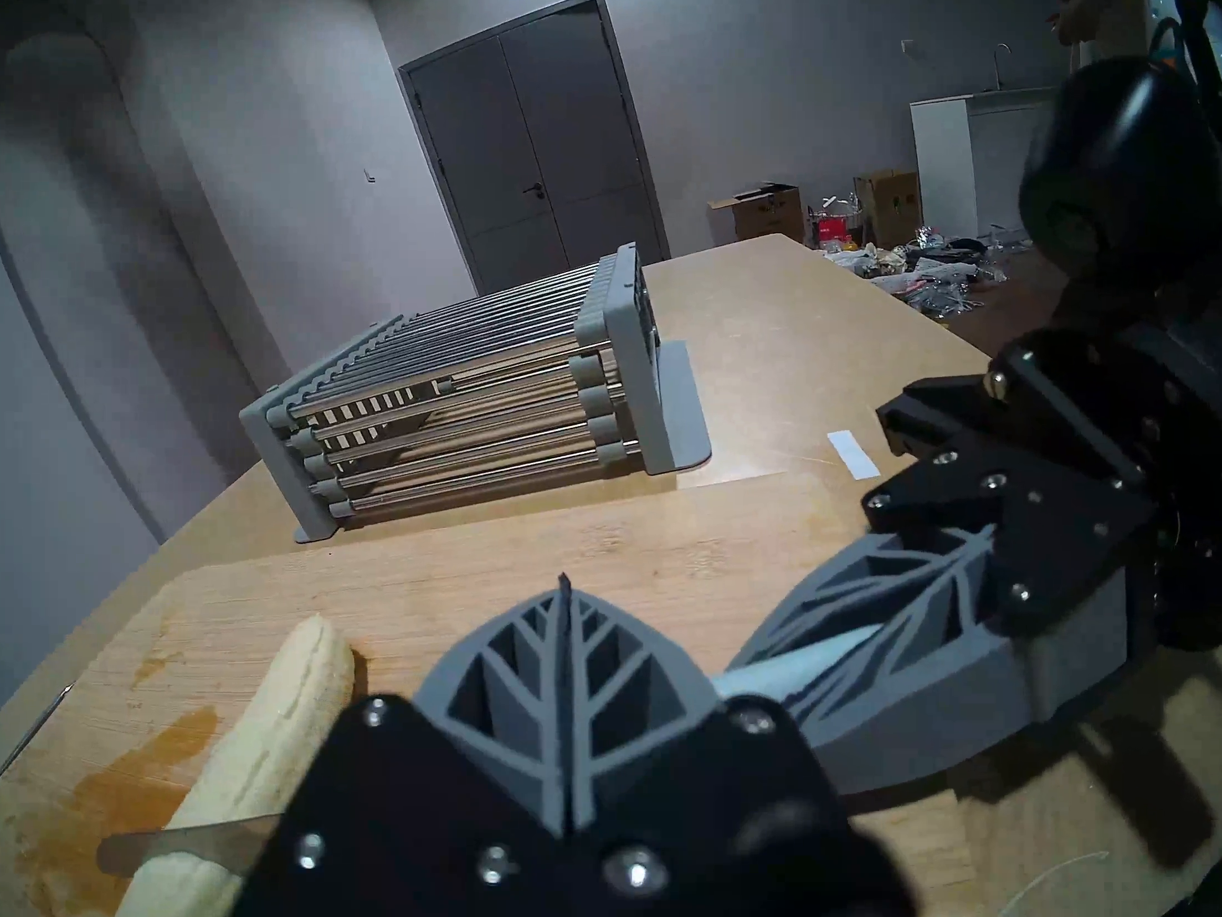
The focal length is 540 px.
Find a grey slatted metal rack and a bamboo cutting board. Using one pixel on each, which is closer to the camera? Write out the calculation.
Grey slatted metal rack: pixel (538, 382), depth ≈ 26.6 cm
Bamboo cutting board: pixel (701, 561), depth ≈ 18.3 cm
Comparison: 18.3 < 26.6
Closer to the camera: bamboo cutting board
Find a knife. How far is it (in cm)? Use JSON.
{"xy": [232, 844], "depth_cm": 10.3}
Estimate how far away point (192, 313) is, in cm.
172.7
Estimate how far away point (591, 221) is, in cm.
400.8
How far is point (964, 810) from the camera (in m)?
0.104
